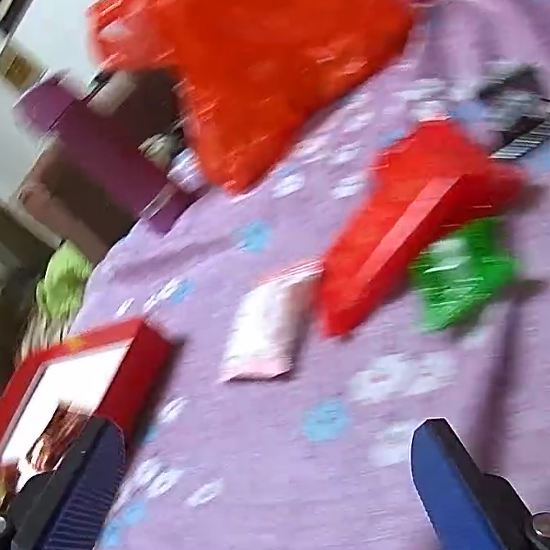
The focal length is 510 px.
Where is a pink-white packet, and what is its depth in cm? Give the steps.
Pixel: (271, 323)
Opposite edges: (252, 380), (290, 267)
Size in pixels = √((290 - 252)² + (380 - 267)²) = 119 px
Physical size ≈ 6.7 cm
Distance from the camera = focal length × physical size / size in pixels = 510 × 6.7 / 119 = 28.7 cm
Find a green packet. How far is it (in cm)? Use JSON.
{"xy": [464, 274], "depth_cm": 18.6}
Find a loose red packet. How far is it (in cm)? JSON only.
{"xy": [414, 221], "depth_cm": 21.3}
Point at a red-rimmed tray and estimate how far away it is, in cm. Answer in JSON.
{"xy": [135, 373], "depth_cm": 33.3}
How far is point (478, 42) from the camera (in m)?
0.308
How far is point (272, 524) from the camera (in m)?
0.194
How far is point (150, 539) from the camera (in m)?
0.237
